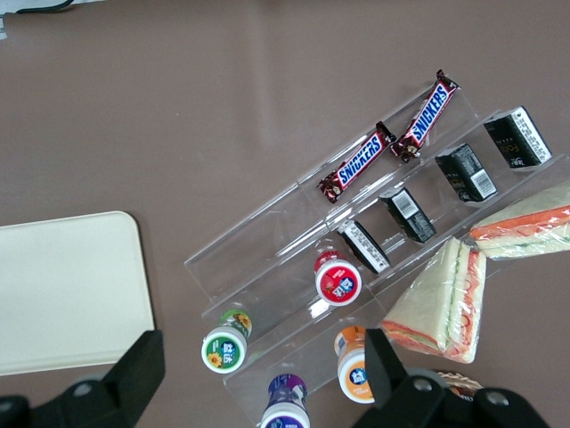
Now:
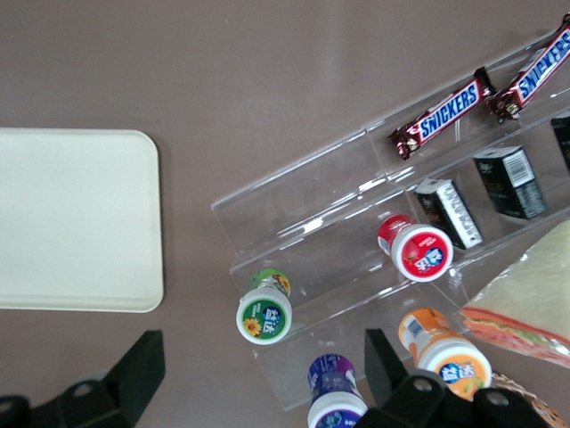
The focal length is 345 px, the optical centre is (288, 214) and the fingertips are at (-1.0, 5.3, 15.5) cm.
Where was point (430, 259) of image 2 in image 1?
[344, 286]
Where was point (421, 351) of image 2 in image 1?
[339, 361]
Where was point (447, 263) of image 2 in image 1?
[358, 288]
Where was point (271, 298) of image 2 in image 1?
[226, 334]
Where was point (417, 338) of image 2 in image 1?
[340, 351]
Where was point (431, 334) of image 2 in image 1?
[346, 347]
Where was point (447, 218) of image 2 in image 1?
[358, 251]
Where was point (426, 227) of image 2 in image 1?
[336, 262]
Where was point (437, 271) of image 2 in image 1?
[351, 296]
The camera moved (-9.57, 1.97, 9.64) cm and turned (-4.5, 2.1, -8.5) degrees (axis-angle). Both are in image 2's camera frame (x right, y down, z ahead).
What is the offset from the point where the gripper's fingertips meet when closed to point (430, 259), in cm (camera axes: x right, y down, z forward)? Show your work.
Same point in image 1: (344, 286)
Lens distortion: small
Without the rotation = (344, 286) rotated by (4.5, -2.1, 8.5) degrees = (321, 264)
Parallax in x = 321 - 430 = -109 px
Pixels from centre = 321 - 288 = 33 px
Depth = (focal length × move right - pixels from centre × move ahead) / parallax = (345 × (-9.57) - 33 × 9.64) / (-109) = (-3301.65 - 318.12) / (-109) = -3619.77 / (-109) = 33.2 cm
Right of the camera = (x - centre x) × depth / focal length = (430 - 288) × 33.2 / 345 = 13.7 cm
Down from the camera = (y - centre y) × depth / focal length = (259 - 214) × 33.2 / 345 = 4.3 cm
Offset = (right, down, depth) - fingertips = (13.7, 4.3, 33.2) - (-1.0, 5.3, 15.5) = (14.7, -1.0, 17.7) cm
Between the fingers? no
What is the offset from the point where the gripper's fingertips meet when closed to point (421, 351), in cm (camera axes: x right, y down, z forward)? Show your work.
Same point in image 1: (339, 361)
Lens distortion: small
Without the rotation = (339, 361) rotated by (4.5, -2.1, 8.5) degrees = (305, 334)
Parallax in x = 305 - 421 = -116 px
Pixels from centre = 305 - 288 = 17 px
Depth = (focal length × move right - pixels from centre × move ahead) / parallax = (345 × (-9.57) - 17 × 9.64) / (-116) = (-3301.65 - 163.88) / (-116) = -3465.53 / (-116) = 29.9 cm
Right of the camera ≈ 11.6 cm
Down from the camera ≈ 12.0 cm
Offset = (right, down, depth) - fingertips = (11.6, 12.0, 29.9) - (-1.0, 5.3, 15.5) = (12.6, 6.7, 14.4) cm
Between the fingers? no
